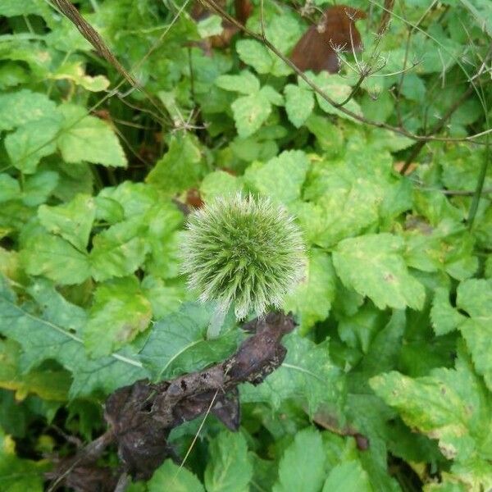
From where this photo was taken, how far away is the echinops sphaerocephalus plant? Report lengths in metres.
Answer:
0.320 meters
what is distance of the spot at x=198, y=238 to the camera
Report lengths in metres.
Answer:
0.326 meters
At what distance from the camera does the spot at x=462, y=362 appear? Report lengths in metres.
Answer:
0.411 meters
